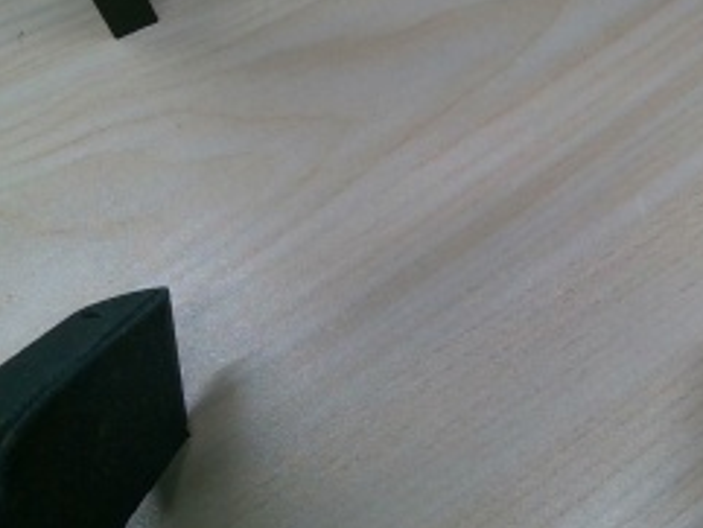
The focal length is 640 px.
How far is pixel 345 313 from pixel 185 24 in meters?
0.097

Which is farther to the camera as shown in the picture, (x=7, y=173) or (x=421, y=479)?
(x=7, y=173)

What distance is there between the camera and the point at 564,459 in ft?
0.364

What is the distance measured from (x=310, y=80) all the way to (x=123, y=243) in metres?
0.060

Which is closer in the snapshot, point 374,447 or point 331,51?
point 374,447

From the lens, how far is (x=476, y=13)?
0.549ft

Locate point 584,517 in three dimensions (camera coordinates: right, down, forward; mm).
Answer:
(41, 45, 106)

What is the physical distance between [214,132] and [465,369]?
0.084 m

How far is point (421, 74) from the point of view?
16.1 centimetres

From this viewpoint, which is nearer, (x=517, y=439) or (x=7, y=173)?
(x=517, y=439)

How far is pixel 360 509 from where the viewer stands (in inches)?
4.39

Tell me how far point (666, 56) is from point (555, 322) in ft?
0.271

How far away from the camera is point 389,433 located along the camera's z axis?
117 mm

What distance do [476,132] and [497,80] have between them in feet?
0.059

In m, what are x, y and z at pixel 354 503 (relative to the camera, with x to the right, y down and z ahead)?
(0.001, 0.043, 0.112)

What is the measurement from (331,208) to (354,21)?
0.193 feet

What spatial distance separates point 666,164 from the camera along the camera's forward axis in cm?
13.9

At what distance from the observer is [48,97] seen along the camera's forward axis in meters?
0.169

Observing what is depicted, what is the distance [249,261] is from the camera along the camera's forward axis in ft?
0.456

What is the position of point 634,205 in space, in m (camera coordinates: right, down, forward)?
(0.063, -0.013, 0.134)

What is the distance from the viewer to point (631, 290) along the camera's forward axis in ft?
0.410
